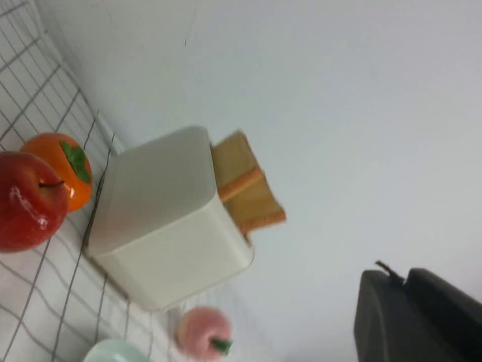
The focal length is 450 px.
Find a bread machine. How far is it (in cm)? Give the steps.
Pixel: (163, 215)
Endpoints: (87, 252), (220, 201)
Size in the image = sqrt((220 - 87)^2 + (252 - 201)^2) = 142 px
Actual size: about 15.1 cm
Depth = focal length * actual size / size in the image = 450 * 15.1 / 142 = 47.9 cm
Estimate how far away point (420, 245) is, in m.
0.95
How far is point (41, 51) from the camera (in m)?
0.65
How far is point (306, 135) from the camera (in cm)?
80.5
